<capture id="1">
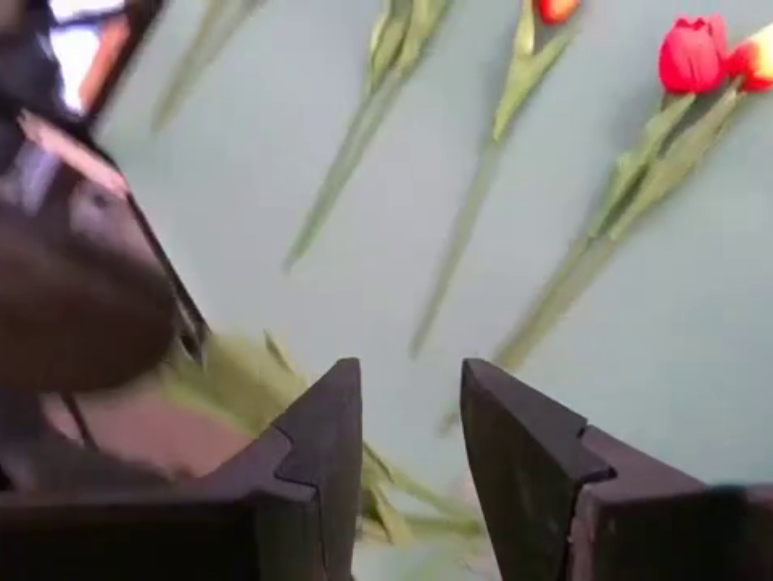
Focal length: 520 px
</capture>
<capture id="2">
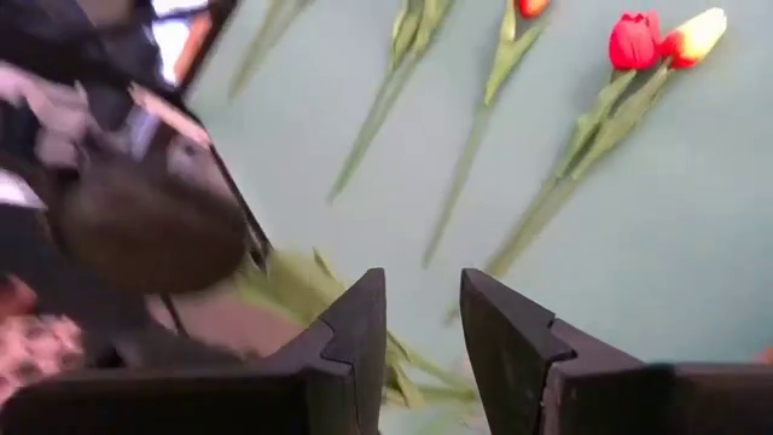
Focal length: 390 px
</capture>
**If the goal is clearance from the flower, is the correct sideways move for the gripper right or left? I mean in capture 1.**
left

